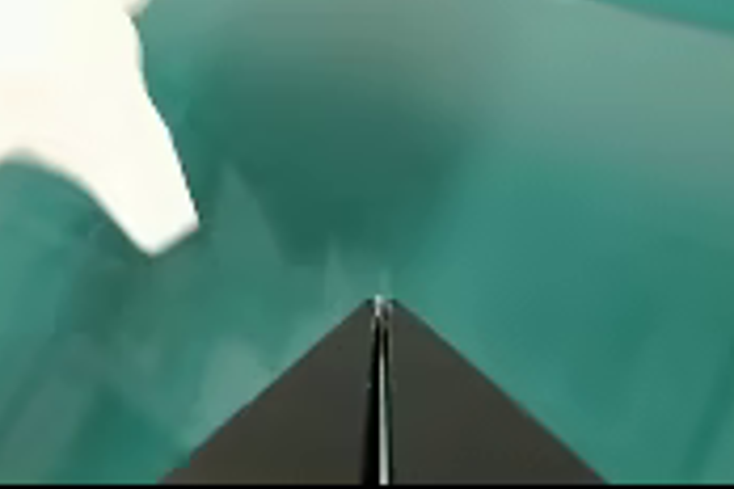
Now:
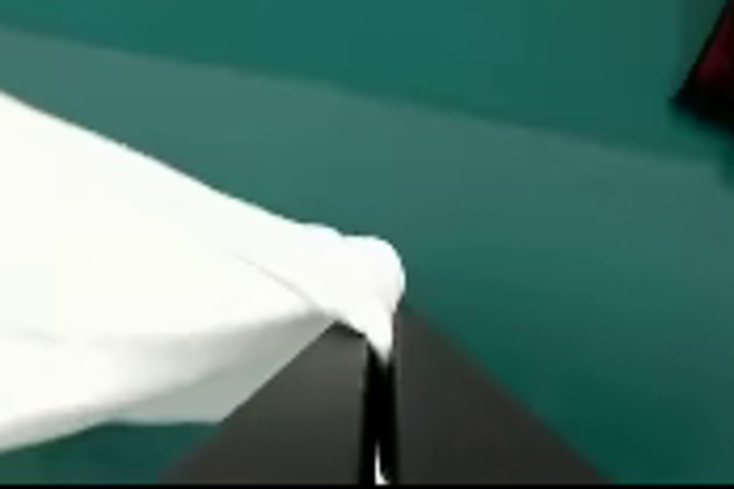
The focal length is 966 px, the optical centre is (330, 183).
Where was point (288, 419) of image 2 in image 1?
on the gripper
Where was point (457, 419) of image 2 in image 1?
on the gripper
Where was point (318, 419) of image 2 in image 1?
on the gripper
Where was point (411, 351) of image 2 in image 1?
on the gripper
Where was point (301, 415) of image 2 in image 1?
on the gripper
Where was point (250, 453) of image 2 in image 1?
on the gripper
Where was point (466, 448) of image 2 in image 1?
on the gripper
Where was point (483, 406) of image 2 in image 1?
on the gripper
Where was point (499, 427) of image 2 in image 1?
on the gripper
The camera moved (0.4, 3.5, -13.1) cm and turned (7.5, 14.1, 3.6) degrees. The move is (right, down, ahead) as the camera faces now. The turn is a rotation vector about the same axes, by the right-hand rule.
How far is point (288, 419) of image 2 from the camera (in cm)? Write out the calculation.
Same point in image 1: it moves with the camera, so can't triangulate
Estimated depth ≈ 11.8 cm
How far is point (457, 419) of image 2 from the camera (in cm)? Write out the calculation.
Same point in image 1: it moves with the camera, so can't triangulate
Estimated depth ≈ 12.1 cm
